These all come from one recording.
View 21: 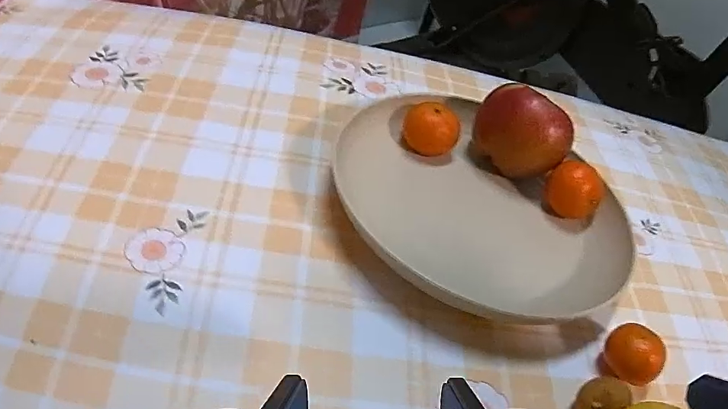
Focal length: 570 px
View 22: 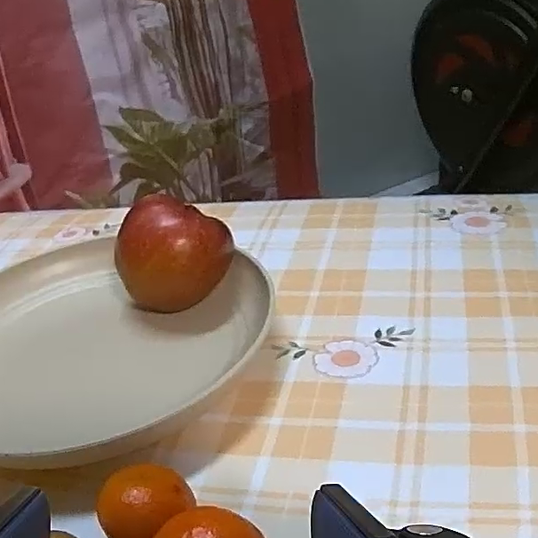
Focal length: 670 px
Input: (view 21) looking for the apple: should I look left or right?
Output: Right
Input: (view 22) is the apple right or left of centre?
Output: Left
